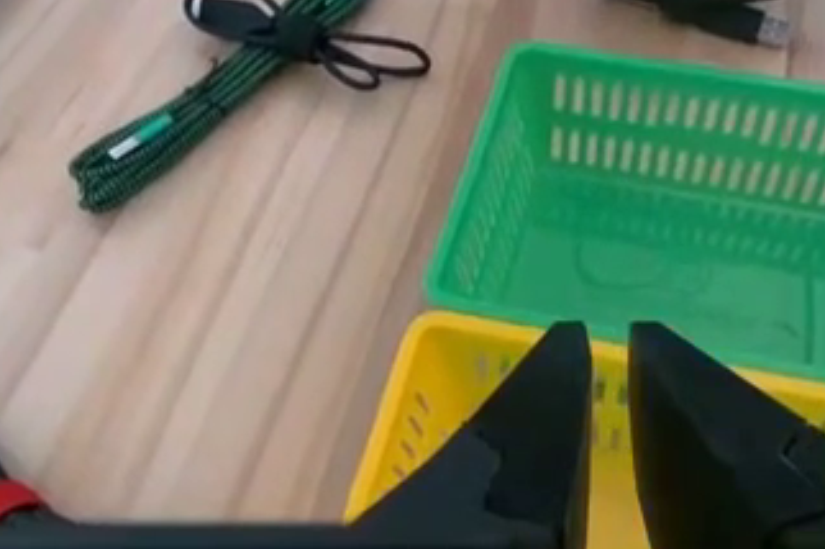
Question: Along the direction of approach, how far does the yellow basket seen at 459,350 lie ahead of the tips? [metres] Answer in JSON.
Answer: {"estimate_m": 0.114}

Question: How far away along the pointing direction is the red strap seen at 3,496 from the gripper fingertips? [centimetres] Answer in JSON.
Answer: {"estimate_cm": 9.9}

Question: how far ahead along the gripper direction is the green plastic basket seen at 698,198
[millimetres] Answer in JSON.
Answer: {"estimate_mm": 212}

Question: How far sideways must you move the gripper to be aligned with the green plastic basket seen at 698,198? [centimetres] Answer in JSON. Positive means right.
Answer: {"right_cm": 5.2}

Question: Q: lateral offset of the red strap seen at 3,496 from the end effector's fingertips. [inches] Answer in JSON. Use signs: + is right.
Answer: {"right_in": -6.5}

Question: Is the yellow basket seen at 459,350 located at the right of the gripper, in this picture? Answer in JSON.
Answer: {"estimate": false}

